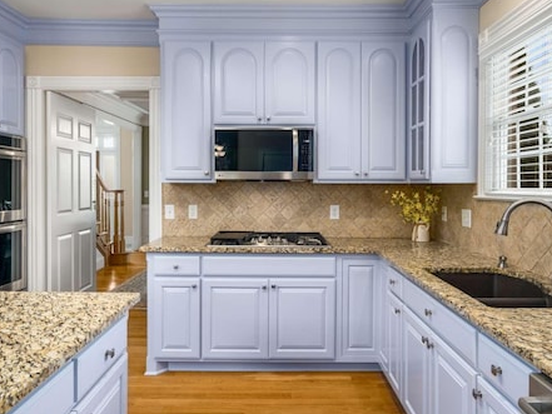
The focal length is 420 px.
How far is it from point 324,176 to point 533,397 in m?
2.23

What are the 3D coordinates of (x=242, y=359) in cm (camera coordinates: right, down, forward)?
(-23, 106, 301)

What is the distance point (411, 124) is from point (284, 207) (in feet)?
3.89

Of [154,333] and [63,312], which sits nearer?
[63,312]

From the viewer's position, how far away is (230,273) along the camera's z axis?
9.72 feet

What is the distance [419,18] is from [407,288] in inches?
73.1

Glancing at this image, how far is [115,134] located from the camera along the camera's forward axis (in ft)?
26.9

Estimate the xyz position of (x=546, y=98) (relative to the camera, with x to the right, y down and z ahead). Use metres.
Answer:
(1.33, -0.54, 2.05)

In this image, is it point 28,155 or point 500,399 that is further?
point 28,155

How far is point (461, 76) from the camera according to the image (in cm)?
268

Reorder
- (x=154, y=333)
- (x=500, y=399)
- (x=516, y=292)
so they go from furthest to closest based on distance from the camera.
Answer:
(x=154, y=333)
(x=516, y=292)
(x=500, y=399)

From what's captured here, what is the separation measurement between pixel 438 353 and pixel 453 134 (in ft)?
4.74

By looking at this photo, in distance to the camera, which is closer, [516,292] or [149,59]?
[516,292]

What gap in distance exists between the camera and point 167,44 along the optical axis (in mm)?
3136

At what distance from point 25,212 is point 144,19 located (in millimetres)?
1841

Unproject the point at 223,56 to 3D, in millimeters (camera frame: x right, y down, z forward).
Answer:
(-393, -1127, 3135)

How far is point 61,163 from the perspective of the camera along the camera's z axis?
3.83 meters

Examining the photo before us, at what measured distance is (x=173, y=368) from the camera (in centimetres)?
309

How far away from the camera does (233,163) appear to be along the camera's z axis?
3111 mm

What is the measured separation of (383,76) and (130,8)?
1.98 meters

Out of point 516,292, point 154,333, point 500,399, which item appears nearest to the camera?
point 500,399

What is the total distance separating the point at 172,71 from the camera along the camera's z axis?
314 centimetres

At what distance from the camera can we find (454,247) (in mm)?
2983
